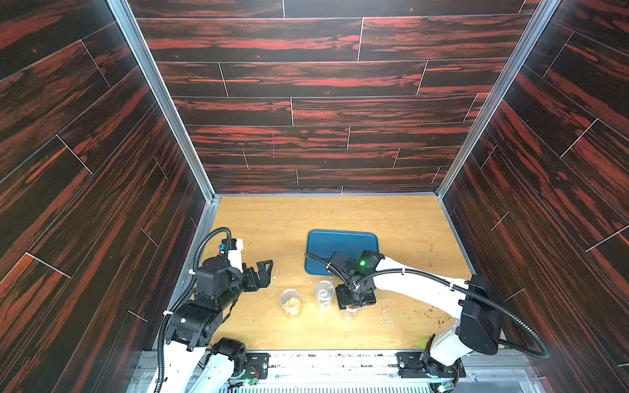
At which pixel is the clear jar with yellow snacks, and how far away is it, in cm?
(290, 298), 81.9 cm
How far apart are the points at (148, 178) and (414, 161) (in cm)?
106.2
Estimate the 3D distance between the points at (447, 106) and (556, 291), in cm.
68.6
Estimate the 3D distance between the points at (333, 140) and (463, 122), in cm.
52.2
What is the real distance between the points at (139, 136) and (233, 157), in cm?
36.1
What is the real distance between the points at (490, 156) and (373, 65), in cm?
55.2
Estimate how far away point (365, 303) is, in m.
0.698
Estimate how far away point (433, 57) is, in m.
0.776
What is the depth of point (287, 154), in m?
1.052
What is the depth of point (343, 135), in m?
0.976
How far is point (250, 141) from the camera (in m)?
1.009
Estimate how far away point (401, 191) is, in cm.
127.3
